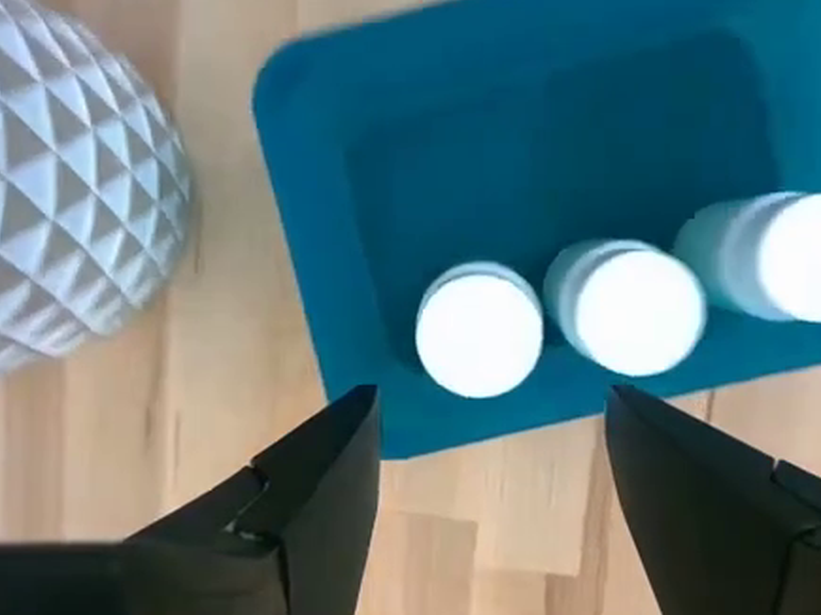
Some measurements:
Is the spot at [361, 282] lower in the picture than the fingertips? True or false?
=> False
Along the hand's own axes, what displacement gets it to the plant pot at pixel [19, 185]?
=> Left by 114 mm, then up by 33 mm, then forward by 51 mm
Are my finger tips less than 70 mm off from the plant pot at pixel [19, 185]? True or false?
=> False
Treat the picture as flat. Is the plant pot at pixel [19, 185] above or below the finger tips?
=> Above
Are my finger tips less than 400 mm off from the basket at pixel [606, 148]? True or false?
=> True
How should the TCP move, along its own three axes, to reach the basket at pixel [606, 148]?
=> Right by 50 mm, then up by 32 mm, then forward by 149 mm
